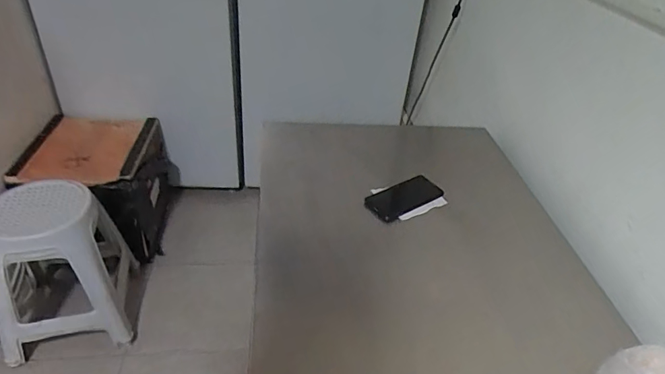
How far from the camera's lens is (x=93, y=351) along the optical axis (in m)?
1.512

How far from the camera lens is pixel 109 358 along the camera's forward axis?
4.930 ft

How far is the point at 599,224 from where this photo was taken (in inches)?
33.17

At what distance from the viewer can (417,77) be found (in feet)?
5.514

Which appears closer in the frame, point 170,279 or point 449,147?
point 449,147

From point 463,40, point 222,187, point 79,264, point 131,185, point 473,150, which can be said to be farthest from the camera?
point 222,187

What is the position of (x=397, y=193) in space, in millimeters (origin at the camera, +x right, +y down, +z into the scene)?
(139, 14, 952)

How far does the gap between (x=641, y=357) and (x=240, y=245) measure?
1.516 m

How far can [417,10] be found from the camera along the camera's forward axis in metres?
1.444

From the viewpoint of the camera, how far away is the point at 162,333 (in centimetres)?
169.6

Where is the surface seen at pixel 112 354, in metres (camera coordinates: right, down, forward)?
(-0.725, 0.553, 1.516)

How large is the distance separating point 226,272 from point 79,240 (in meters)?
0.588

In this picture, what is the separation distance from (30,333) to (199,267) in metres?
0.569

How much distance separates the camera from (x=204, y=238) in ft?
6.106

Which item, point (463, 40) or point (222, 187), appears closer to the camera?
point (463, 40)

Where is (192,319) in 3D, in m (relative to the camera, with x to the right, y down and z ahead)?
(-0.533, 0.507, 1.747)

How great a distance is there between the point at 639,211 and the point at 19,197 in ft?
5.264

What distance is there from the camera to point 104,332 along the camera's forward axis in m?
1.501

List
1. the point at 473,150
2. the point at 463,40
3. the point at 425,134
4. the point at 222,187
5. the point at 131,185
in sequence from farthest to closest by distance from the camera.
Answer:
the point at 222,187, the point at 131,185, the point at 463,40, the point at 425,134, the point at 473,150

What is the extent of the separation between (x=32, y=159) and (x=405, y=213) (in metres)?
1.436

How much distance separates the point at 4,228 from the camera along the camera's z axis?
4.130 ft

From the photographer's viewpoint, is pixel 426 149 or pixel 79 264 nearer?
pixel 426 149

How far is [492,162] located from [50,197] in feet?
4.199
